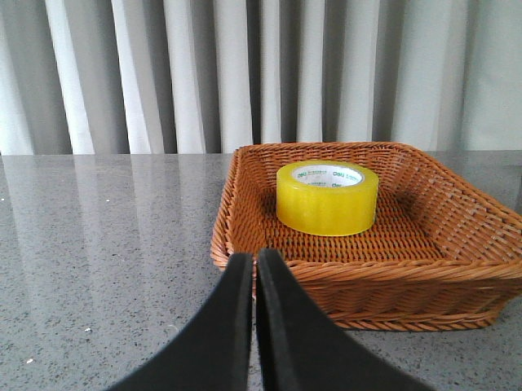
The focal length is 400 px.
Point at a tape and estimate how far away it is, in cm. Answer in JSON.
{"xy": [326, 198], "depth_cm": 39.7}
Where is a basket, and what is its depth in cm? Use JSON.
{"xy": [351, 278], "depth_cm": 25.5}
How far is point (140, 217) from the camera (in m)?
0.500
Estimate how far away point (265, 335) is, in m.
0.088
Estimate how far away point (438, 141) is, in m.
0.769
